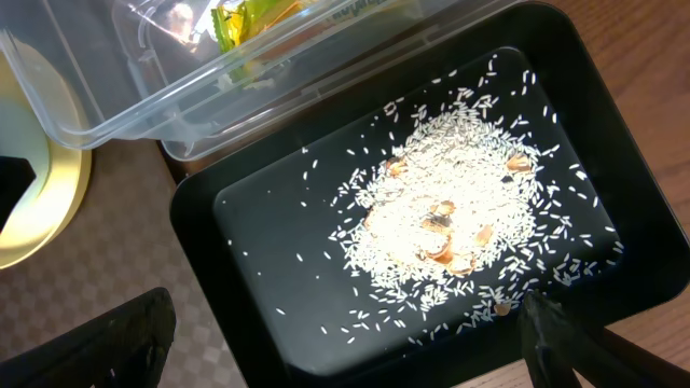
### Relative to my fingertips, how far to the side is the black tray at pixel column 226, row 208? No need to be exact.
Roughly 3 in left.

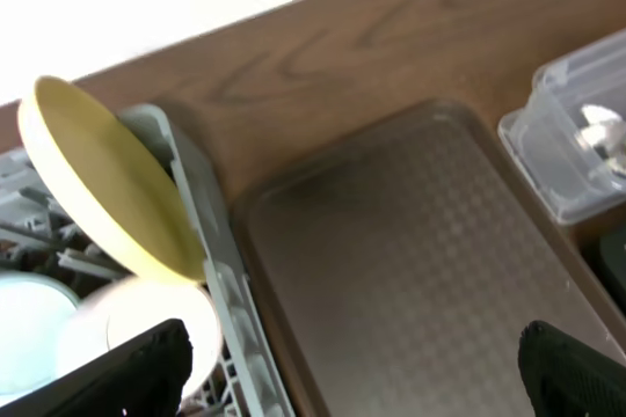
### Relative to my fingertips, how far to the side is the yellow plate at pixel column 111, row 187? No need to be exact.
Roughly 6 in left.

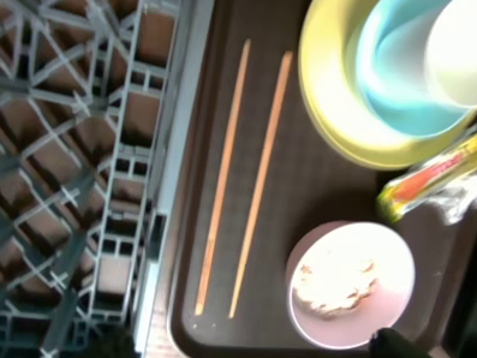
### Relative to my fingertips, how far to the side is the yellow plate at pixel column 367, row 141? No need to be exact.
Roughly 4 in right.

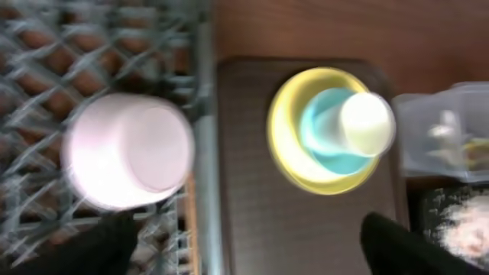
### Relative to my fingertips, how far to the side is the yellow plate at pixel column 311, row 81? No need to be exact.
Roughly 4 in right.

